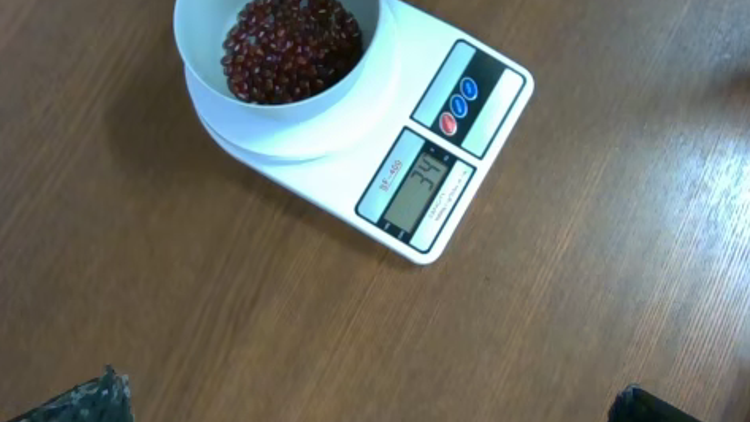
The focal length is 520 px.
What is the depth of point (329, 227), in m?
0.35
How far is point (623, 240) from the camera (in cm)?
34.2
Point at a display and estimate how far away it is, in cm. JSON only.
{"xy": [427, 173], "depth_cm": 33.9}
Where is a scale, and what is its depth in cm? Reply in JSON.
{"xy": [392, 168], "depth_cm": 33.8}
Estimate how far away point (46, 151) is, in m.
0.38
